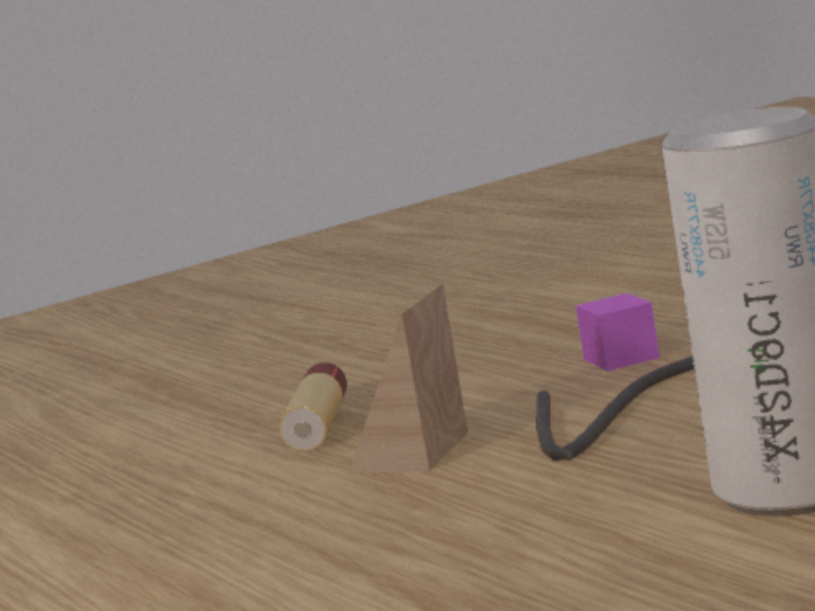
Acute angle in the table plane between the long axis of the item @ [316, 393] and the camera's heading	8 degrees
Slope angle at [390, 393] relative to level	90 degrees
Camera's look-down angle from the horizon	13 degrees
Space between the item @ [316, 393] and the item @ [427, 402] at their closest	24 mm
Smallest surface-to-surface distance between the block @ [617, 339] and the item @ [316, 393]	112 mm
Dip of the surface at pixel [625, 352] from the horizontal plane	90 degrees
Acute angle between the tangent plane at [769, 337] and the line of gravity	0 degrees
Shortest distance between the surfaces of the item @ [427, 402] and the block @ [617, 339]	89 mm
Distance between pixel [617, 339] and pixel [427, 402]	130 mm
